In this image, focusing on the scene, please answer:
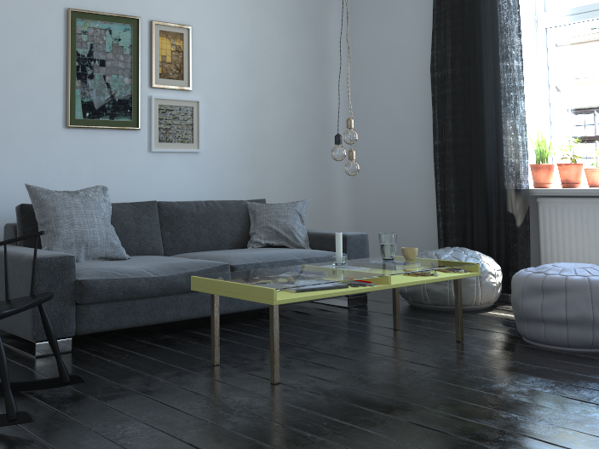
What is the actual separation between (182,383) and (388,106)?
150 inches

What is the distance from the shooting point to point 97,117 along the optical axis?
5.05 m

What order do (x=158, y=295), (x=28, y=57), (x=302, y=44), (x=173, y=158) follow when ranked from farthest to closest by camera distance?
(x=302, y=44) → (x=173, y=158) → (x=28, y=57) → (x=158, y=295)

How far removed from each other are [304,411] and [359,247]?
2388 mm

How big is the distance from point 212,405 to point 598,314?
196cm

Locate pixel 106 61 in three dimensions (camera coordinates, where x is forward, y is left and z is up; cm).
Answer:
(508, 135, 113)

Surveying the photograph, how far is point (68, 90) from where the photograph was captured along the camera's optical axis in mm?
4880

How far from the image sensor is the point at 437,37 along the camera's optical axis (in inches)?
229

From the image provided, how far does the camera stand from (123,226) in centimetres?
476

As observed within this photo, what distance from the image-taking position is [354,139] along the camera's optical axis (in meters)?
3.68

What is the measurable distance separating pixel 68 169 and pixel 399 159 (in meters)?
2.78

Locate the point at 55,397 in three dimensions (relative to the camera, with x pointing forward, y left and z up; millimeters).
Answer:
(3014, 956, -672)

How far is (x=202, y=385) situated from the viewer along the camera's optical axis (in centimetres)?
319

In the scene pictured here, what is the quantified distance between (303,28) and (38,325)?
3.65 m

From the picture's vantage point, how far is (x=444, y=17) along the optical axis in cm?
573

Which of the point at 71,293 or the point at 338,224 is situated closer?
the point at 71,293

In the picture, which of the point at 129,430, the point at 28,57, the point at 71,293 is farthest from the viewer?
the point at 28,57

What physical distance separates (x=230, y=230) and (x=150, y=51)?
56.1 inches

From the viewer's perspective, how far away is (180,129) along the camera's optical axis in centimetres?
551

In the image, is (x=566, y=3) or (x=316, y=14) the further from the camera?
(x=316, y=14)

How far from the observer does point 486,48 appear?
548 cm

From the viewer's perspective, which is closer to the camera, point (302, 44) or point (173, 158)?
point (173, 158)

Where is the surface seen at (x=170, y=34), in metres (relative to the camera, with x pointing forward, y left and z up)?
(5.42, 0.96, 1.41)
